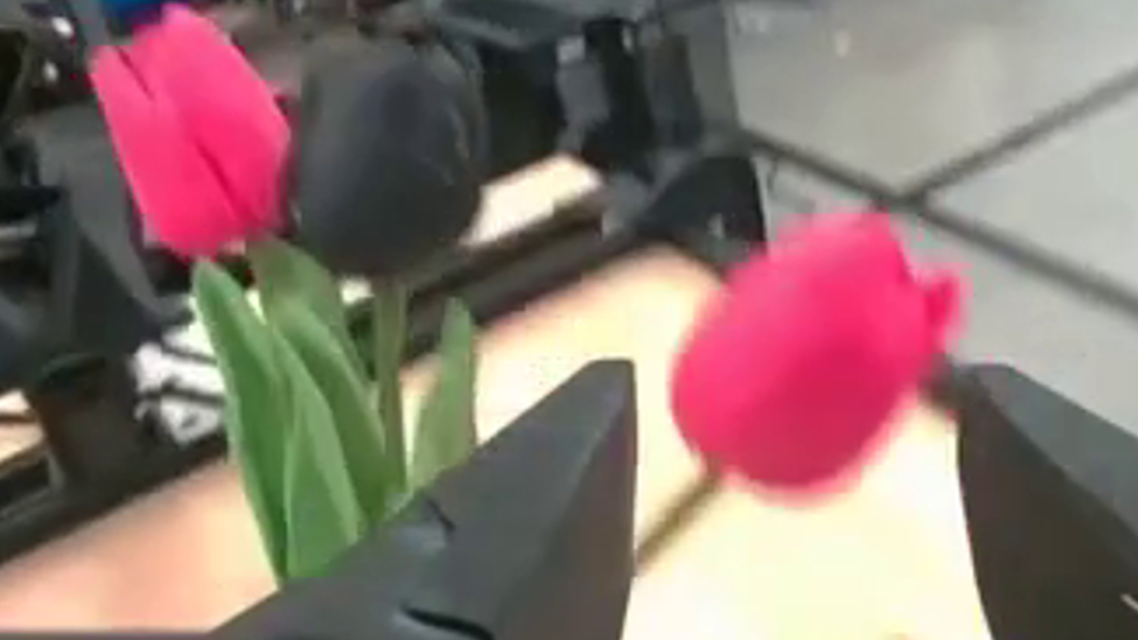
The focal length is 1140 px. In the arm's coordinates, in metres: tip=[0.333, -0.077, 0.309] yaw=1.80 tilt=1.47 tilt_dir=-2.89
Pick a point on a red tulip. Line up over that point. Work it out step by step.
Red tulip: pixel (190, 110)
Spot straight below the gripper: below the picture
Gap right in the picture ≈ -0.107 m
Gap up in the picture ≈ 0.106 m
Picture right, in the arm's axes = (cos(yaw), sin(yaw)) = (cos(1.80), sin(1.80)) = (-0.227, 0.974)
Picture up, in the arm's axes = (-sin(yaw), cos(yaw)) = (-0.974, -0.227)
Move = gap right × picture right + gap up × picture up = -0.107 × (-0.227, 0.974) + 0.106 × (-0.974, -0.227) = (-0.079, -0.128) m
New position = tip + move = (0.333, -0.077) + (-0.079, -0.128) = (0.254, -0.205) m
Distance to move = √((-0.079)² + (-0.128)²) = 0.150 m
Lined up already (within 0.02 m)? 0.150 ≥ 0.02, so no
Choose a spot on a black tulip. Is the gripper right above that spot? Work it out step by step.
Black tulip: pixel (386, 152)
Spot straight below the gripper: below the picture
Gap right in the picture ≈ -0.064 m
Gap up in the picture ≈ 0.082 m
Picture right, in the arm's axes = (cos(yaw), sin(yaw)) = (cos(1.80), sin(1.80)) = (-0.227, 0.974)
Picture up, in the arm's axes = (-sin(yaw), cos(yaw)) = (-0.974, -0.227)
Move = gap right × picture right + gap up × picture up = -0.064 × (-0.227, 0.974) + 0.082 × (-0.974, -0.227) = (-0.065, -0.081) m
New position = tip + move = (0.333, -0.077) + (-0.065, -0.081) = (0.268, -0.158) m
Distance to move = √((-0.065)² + (-0.081)²) = 0.104 m
Lined up (within 0.02 m)? 0.104 ≥ 0.02, so no
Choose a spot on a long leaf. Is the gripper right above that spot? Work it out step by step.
Long leaf: pixel (239, 333)
Spot straight below the gripper: below the picture
Gap right in the picture ≈ -0.119 m
Gap up in the picture ≈ 0.111 m
Picture right, in the arm's axes = (cos(yaw), sin(yaw)) = (cos(1.80), sin(1.80)) = (-0.227, 0.974)
Picture up, in the arm's axes = (-sin(yaw), cos(yaw)) = (-0.974, -0.227)
Move = gap right × picture right + gap up × picture up = -0.119 × (-0.227, 0.974) + 0.111 × (-0.974, -0.227) = (-0.081, -0.141) m
New position = tip + move = (0.333, -0.077) + (-0.081, -0.141) = (0.252, -0.218) m
Distance to move = √((-0.081)² + (-0.141)²) = 0.163 m
Lined up (within 0.02 m)? 0.163 ≥ 0.02, so no
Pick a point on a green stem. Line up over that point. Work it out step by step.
Green stem: pixel (386, 288)
Spot straight below the gripper: below the picture
Gap right in the picture ≈ -0.076 m
Gap up in the picture ≈ 0.092 m
Picture right, in the arm's axes = (cos(yaw), sin(yaw)) = (cos(1.80), sin(1.80)) = (-0.227, 0.974)
Picture up, in the arm's axes = (-sin(yaw), cos(yaw)) = (-0.974, -0.227)
Move = gap right × picture right + gap up × picture up = -0.076 × (-0.227, 0.974) + 0.092 × (-0.974, -0.227) = (-0.072, -0.095) m
New position = tip + move = (0.333, -0.077) + (-0.072, -0.095) = (0.261, -0.172) m
Distance to move = √((-0.072)² + (-0.095)²) = 0.119 m
Lined up already (within 0.02 m)? 0.119 ≥ 0.02, so no
